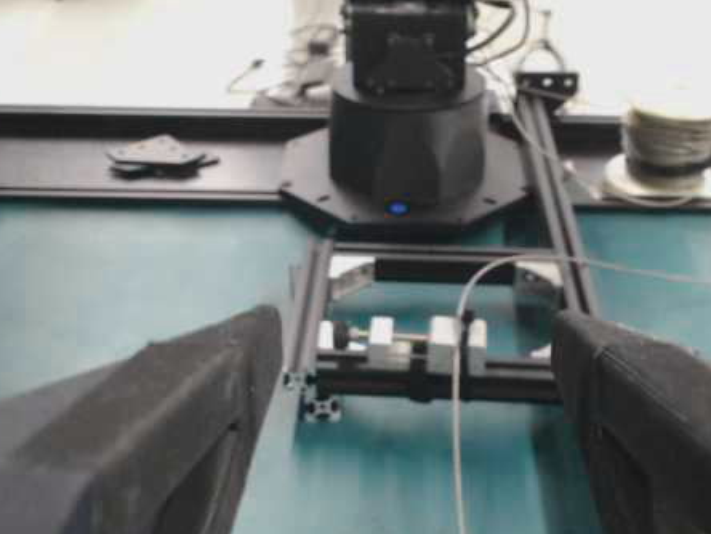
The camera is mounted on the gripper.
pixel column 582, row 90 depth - 1057 millimetres
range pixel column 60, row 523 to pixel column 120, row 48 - 2272 millimetres
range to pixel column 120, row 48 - 2259 millimetres
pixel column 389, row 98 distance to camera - 770 millimetres
